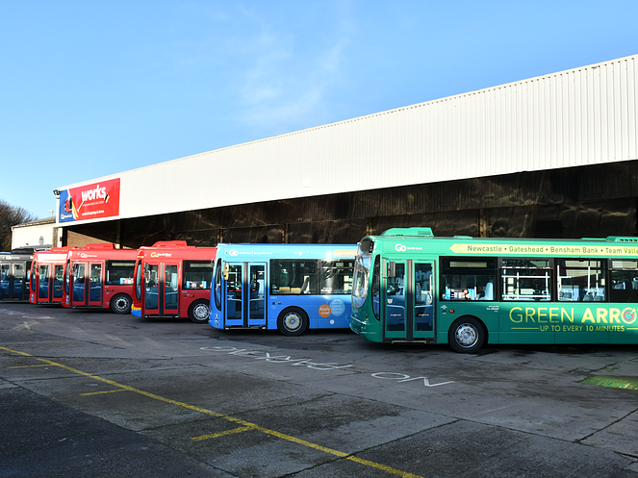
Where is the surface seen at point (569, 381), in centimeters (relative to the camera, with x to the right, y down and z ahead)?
(472, 269, 960)

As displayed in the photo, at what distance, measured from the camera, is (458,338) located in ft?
42.5

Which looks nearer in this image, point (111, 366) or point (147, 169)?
point (111, 366)

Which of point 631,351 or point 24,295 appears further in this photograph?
point 24,295

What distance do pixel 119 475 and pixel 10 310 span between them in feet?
80.3

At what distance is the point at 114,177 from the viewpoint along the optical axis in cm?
3372

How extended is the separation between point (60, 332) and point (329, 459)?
13908 millimetres

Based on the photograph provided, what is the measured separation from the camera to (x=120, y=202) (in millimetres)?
33319

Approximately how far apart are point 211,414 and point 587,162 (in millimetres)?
14810

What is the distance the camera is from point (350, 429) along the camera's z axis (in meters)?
6.19

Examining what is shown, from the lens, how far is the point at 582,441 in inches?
232

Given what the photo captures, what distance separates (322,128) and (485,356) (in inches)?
557

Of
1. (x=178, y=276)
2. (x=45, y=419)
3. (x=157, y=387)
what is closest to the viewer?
(x=45, y=419)

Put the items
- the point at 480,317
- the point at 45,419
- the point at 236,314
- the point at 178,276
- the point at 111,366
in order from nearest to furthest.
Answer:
the point at 45,419, the point at 111,366, the point at 480,317, the point at 236,314, the point at 178,276

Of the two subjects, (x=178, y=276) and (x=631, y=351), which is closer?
(x=631, y=351)

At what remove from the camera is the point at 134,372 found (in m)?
9.76

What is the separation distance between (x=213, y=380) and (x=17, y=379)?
3.38m

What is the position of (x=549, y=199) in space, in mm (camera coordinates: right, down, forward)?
(8856, -1513, 19508)

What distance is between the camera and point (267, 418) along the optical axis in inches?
261

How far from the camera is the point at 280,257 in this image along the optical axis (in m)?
16.3

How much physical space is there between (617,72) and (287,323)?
12997 mm

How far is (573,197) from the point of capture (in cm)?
1891

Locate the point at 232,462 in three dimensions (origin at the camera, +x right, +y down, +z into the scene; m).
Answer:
(-0.86, 2.22, 5.01)
